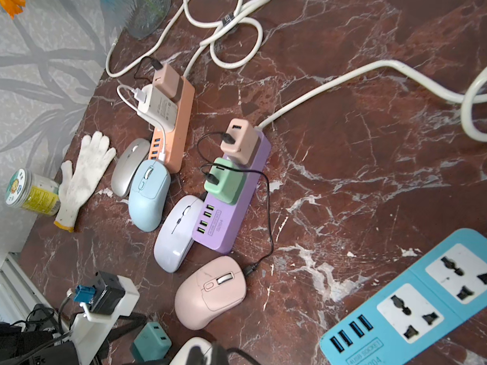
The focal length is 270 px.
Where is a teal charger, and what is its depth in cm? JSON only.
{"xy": [151, 344], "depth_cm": 35.3}
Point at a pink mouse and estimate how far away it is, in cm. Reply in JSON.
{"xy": [212, 291], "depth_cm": 32.3}
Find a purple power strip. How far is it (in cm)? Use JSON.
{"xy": [223, 217], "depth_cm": 34.6}
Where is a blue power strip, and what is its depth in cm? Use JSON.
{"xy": [465, 273], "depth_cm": 21.5}
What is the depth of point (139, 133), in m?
0.54
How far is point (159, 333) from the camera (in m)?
0.36
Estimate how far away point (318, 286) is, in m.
0.29
